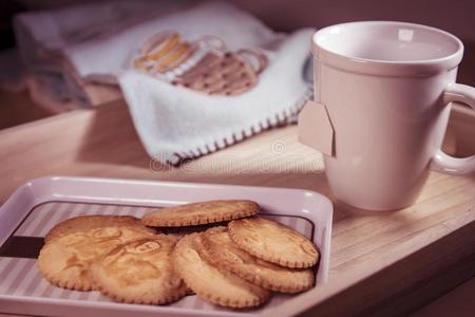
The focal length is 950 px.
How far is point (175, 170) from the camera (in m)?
0.622
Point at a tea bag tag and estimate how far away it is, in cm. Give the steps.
Pixel: (316, 128)
Edges: (307, 101), (328, 155)
Span in pixels = sqrt((328 - 307)^2 + (155 - 101)^2) = 58 px
Real span ≈ 3.4 cm
Distance = focal length * real span / span in pixels = 950 * 3.4 / 58 = 55.7 cm
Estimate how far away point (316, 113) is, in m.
0.550
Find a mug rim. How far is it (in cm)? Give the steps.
Pixel: (387, 63)
Edges: (312, 52), (461, 57)
Span in pixels = sqrt((461 - 312)^2 + (57 - 52)^2) = 149 px
Real span ≈ 8.0 cm
Distance = focal length * real span / span in pixels = 950 * 8.0 / 149 = 51.0 cm
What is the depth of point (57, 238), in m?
0.521
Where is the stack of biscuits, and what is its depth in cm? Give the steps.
Pixel: (182, 255)
Edges: (40, 255), (317, 257)
Span in pixels = sqrt((317 - 40)^2 + (257 - 255)^2) = 277 px
Real span ≈ 14.4 cm
Distance = focal length * real span / span in pixels = 950 * 14.4 / 277 = 49.4 cm
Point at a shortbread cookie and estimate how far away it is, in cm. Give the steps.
Pixel: (201, 213)
Edges: (141, 220), (259, 206)
Span in pixels = sqrt((259 - 141)^2 + (220 - 206)^2) = 119 px
Real span ≈ 6.5 cm
Distance = focal length * real span / span in pixels = 950 * 6.5 / 119 = 51.9 cm
